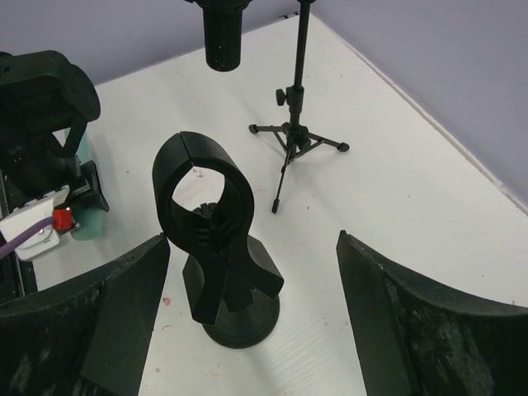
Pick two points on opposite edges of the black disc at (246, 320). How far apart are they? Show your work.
True span ≈ 9.8 cm
Opposite edges: (210, 336), (279, 307)
Span in pixels = √((279 - 210)² + (336 - 307)²) = 75 px
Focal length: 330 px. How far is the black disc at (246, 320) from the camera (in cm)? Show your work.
Distance from the camera = focal length × true span / span in pixels = 330 × 9.8 / 75 = 43.1 cm
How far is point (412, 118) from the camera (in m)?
0.608
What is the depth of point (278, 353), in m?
0.415
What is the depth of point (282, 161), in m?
0.563
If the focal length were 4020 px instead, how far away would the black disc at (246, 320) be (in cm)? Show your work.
Distance from the camera = focal length × true span / span in pixels = 4020 × 9.8 / 75 = 525.3 cm
